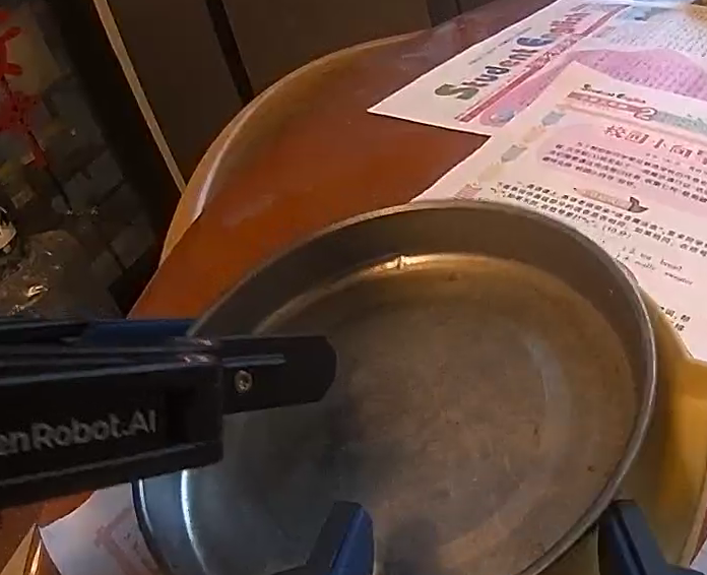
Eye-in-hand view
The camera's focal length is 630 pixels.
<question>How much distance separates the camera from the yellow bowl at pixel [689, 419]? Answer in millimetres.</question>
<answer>~129 millimetres</answer>
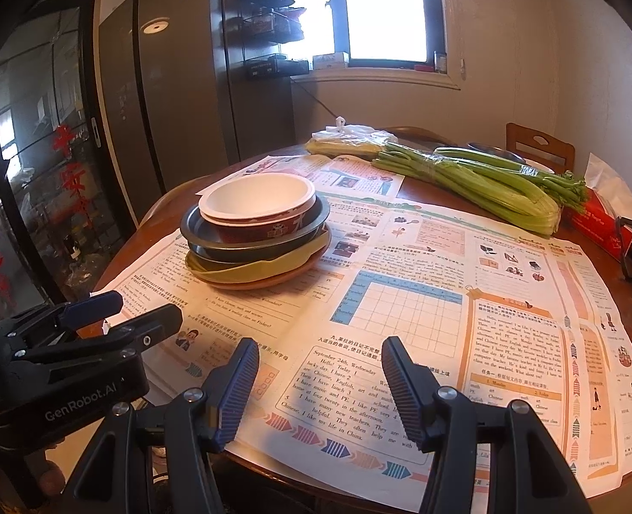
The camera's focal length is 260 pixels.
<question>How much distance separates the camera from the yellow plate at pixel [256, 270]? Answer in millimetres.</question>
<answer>~205 millimetres</answer>
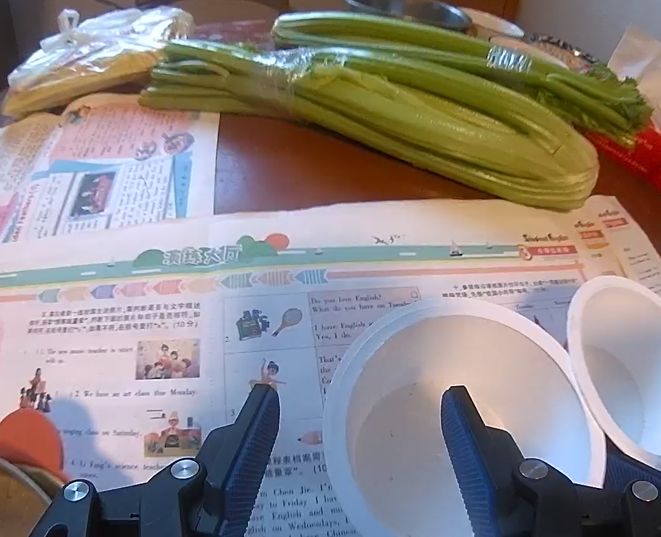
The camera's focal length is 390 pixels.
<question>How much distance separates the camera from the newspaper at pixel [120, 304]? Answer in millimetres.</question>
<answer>~192 millimetres</answer>
